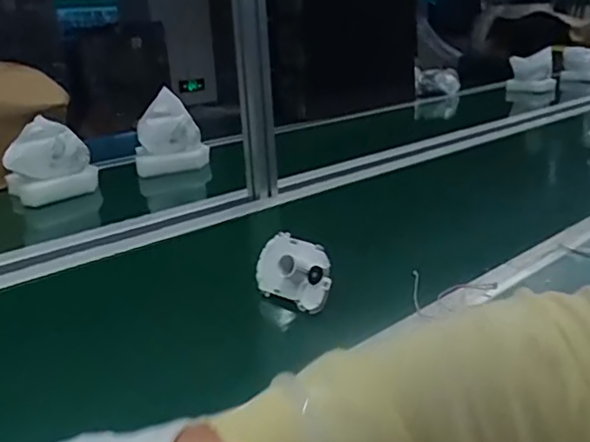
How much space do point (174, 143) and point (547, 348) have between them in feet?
3.293

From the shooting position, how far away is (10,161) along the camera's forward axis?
1.006 metres

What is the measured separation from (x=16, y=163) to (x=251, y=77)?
44.6 cm

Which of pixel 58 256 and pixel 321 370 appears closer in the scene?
pixel 321 370

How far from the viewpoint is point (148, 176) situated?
46.68 inches

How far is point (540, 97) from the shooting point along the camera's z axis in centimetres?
196.0

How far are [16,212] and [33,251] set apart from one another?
28.5 cm

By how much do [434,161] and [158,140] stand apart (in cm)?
59.7

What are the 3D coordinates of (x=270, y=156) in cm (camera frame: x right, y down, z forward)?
(-4.0, -10.5, 95.4)

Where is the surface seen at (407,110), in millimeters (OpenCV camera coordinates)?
(363, -358, 1896)

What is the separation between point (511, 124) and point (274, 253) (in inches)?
42.33

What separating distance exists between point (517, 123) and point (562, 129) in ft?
0.844

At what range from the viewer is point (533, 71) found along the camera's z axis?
1.924 metres

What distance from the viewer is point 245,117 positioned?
3.109 ft

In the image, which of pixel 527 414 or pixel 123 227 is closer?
pixel 527 414

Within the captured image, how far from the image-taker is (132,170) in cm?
118.2

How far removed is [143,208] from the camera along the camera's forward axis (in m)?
1.214

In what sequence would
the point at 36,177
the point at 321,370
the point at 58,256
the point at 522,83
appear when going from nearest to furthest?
the point at 321,370
the point at 58,256
the point at 36,177
the point at 522,83

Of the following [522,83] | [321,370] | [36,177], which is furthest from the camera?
[522,83]

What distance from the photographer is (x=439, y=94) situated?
1.895m

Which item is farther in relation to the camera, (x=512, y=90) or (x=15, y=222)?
(x=512, y=90)

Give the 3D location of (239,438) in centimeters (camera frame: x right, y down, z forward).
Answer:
(-2.3, 8.9, 24.2)

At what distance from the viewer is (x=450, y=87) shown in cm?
188.0
